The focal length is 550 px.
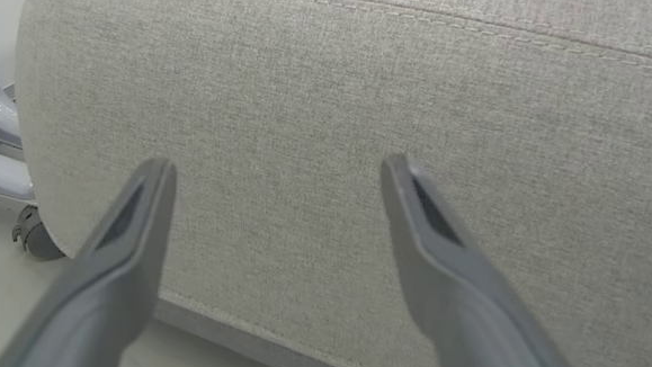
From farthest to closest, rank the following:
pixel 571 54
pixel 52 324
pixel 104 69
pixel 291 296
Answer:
pixel 291 296 → pixel 104 69 → pixel 571 54 → pixel 52 324

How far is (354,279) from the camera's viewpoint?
295 mm

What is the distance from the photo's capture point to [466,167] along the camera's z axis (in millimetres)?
241

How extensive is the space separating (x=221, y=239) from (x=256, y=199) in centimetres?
4.2

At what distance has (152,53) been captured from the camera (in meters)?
0.271

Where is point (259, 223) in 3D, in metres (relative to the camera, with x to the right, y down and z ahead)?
(-0.035, 0.021, 0.297)

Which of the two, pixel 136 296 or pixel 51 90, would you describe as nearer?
pixel 136 296

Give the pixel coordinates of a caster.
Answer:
[29, 233]

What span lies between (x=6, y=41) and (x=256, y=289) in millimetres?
487

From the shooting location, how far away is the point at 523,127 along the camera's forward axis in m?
0.228

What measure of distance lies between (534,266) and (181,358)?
1.070 feet

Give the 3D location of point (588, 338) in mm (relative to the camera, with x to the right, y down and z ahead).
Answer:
(119, 70, 262)

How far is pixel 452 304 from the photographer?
7.2 centimetres

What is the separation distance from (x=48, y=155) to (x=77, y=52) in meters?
0.084

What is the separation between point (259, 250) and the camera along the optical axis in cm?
30.9

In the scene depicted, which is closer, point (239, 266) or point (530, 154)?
point (530, 154)

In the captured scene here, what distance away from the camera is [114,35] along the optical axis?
27.7cm

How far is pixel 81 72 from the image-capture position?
0.962 feet
